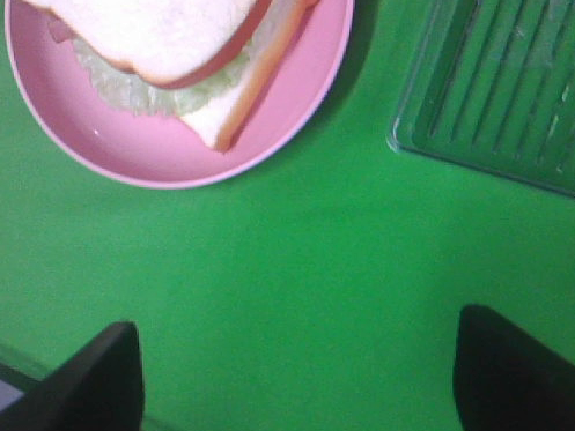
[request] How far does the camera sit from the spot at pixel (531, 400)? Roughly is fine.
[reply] 3 in
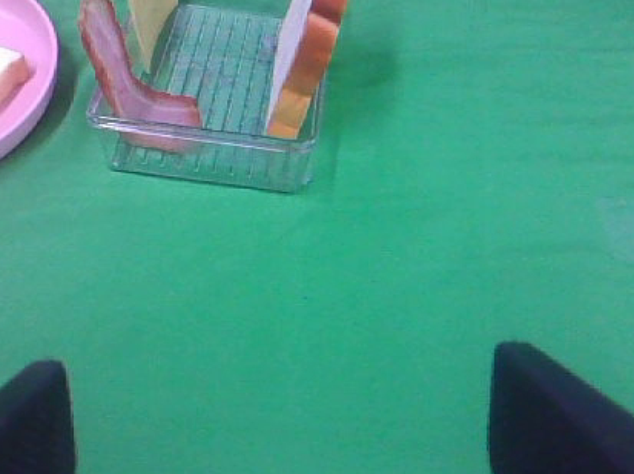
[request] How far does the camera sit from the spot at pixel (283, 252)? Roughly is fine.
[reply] 17 in
